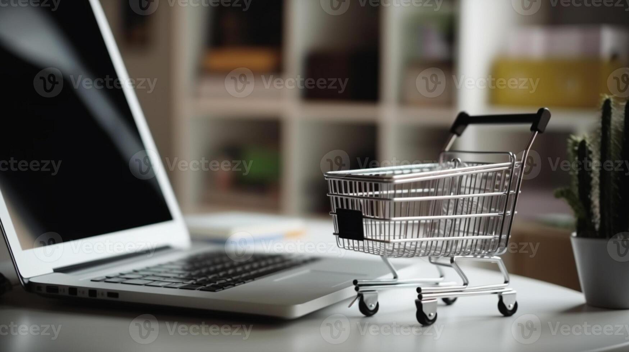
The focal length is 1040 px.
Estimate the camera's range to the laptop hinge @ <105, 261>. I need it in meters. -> 0.779 m
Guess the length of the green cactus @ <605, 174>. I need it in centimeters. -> 9.3 cm
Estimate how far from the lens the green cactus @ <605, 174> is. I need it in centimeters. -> 70.2 cm
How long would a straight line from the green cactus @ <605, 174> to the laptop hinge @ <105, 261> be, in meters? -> 0.368 m
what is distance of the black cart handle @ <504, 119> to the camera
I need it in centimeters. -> 72.3 cm
